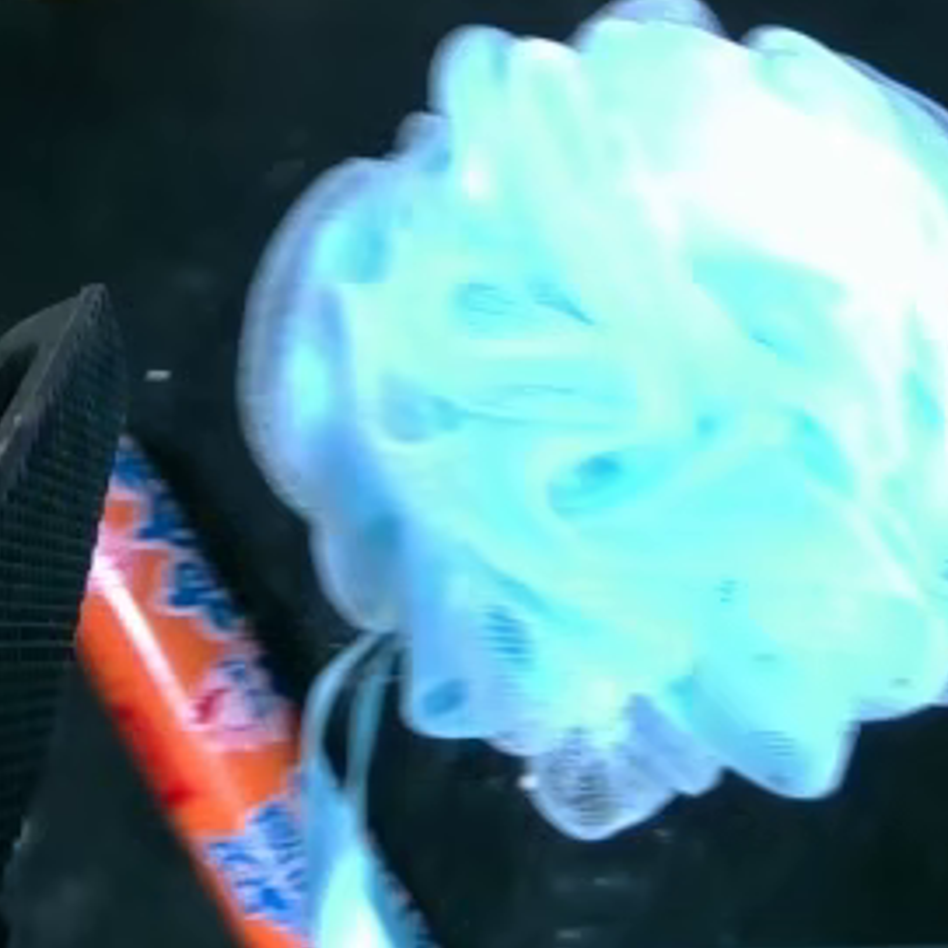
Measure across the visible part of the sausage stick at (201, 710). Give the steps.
Real size ≈ 2.9 cm
Edge pixels: (131, 751), (271, 671)
Size in pixels = √((271 - 131)² + (751 - 671)²) = 161 px
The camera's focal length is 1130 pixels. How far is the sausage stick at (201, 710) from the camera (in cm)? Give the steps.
Depth = focal length · real size / size in pixels = 1130 · 2.9 / 161 = 20.4 cm
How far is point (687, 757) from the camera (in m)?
0.177
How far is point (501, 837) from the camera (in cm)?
22.5
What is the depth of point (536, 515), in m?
0.175
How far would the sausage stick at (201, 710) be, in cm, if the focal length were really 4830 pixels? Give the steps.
Depth = focal length · real size / size in pixels = 4830 · 2.9 / 161 = 87.0 cm
